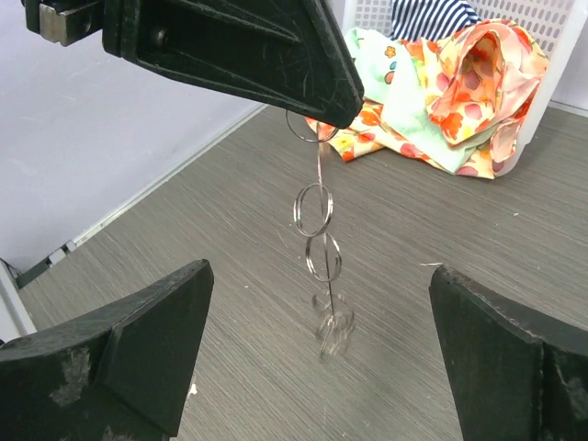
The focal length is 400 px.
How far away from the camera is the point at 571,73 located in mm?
537

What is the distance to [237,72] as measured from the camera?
142 mm

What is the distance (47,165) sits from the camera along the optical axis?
62.8 cm

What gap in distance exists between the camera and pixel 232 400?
406 mm

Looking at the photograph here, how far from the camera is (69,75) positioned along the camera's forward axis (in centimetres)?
59.1

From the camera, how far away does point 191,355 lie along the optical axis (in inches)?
5.24

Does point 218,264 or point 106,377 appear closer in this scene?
point 106,377

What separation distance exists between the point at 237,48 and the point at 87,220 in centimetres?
66.1

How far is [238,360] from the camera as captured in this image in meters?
0.432

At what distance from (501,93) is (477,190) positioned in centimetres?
12.0

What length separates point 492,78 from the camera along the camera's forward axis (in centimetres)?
46.3

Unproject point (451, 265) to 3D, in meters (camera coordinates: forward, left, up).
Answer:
(0.435, -0.179, -0.052)

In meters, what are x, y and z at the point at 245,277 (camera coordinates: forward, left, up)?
(0.501, 0.058, -0.070)

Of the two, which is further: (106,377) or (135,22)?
(135,22)

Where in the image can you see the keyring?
(317, 216)

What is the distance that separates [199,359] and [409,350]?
0.745ft

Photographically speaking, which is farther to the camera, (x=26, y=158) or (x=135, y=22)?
(x=26, y=158)

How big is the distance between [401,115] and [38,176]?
0.545 m
